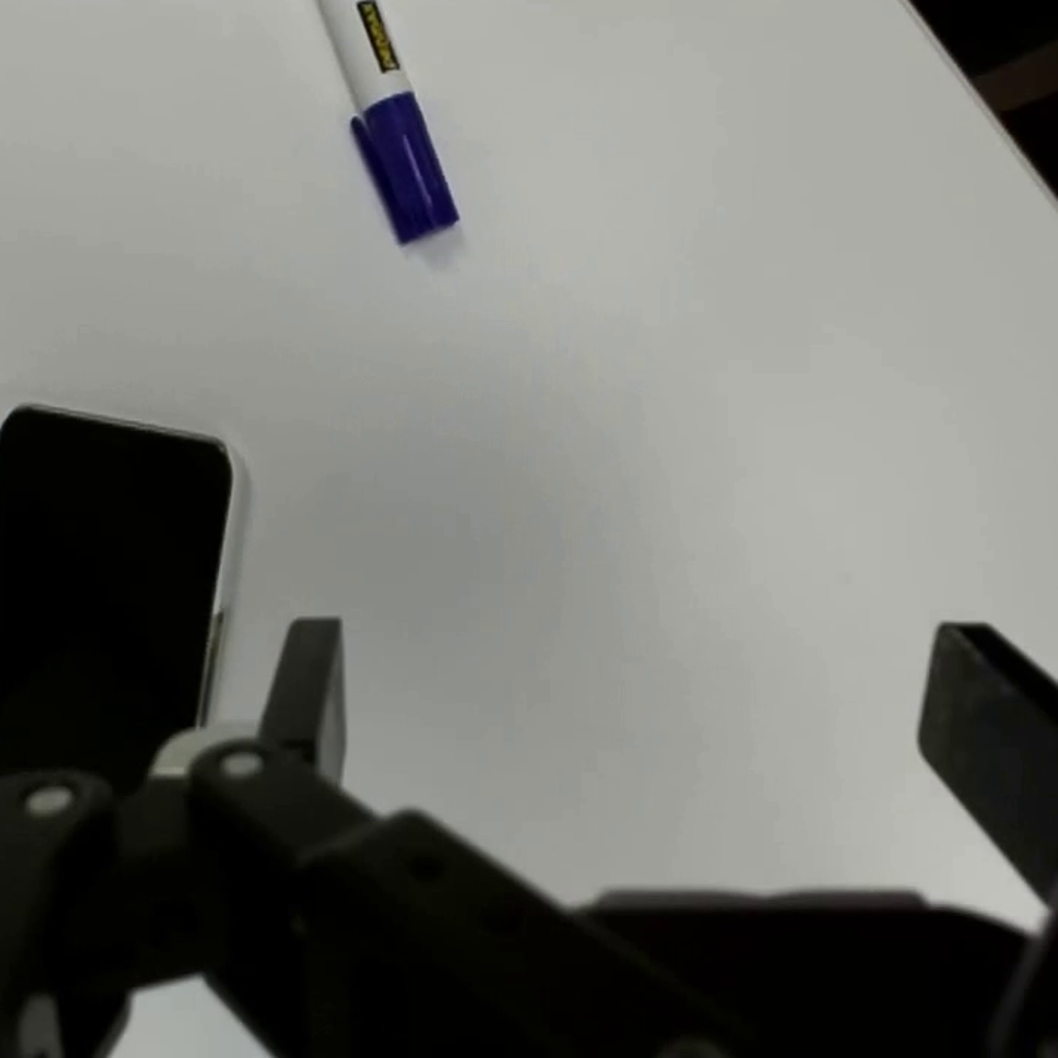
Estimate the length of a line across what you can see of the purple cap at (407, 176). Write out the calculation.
Real span ≈ 3.8 cm
Edge pixels: (378, 102), (430, 233)
Span in pixels = sqrt((430 - 378)^2 + (233 - 102)^2) = 141 px
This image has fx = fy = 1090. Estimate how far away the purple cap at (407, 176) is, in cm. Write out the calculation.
Distance from the camera = focal length * real span / span in pixels = 1090 * 3.8 / 141 = 29.4 cm
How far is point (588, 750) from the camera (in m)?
0.352
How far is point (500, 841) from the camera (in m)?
0.358
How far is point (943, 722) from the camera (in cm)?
15.6
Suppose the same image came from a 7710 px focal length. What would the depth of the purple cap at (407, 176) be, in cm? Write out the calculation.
Distance from the camera = focal length * real span / span in pixels = 7710 * 3.8 / 141 = 207.8 cm
